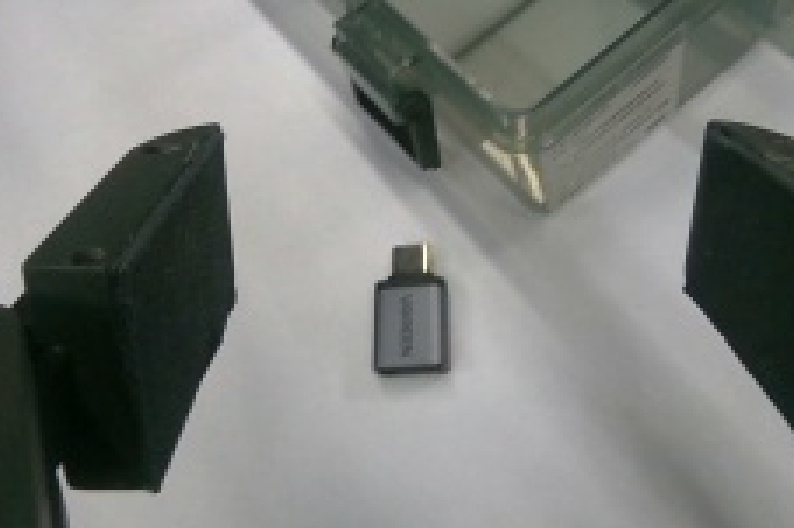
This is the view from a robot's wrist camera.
* **the small adapter physical width:** 0.014 metres.
* **the small adapter length estimate:** 0.026 metres.
